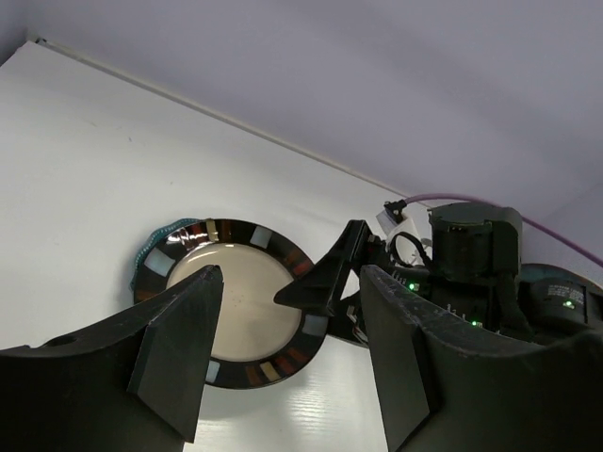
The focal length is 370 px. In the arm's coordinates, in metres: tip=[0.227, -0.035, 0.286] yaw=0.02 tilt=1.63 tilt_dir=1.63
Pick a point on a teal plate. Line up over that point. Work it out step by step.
Teal plate: at (153, 241)
Where the gripper would land: (152, 434)
Error right in the picture ≈ -0.055 m
Error up in the picture ≈ 0.184 m
Picture right, in the arm's axes = (cos(yaw), sin(yaw)) = (cos(0.02), sin(0.02)) = (1.000, 0.020)
Picture up, in the arm's axes = (-sin(yaw), cos(yaw)) = (-0.020, 1.000)
Move = error right × picture right + error up × picture up = -0.055 × (1.000, 0.020) + 0.184 × (-0.020, 1.000) = (-0.059, 0.183) m
Goal = tip + move = (0.227, -0.035) + (-0.059, 0.183) = (0.168, 0.148) m
Distance to move = √((-0.059)² + 0.183²) = 0.192 m
Lined up before the move (within 0.02 m)? 0.192 ≥ 0.02, so no
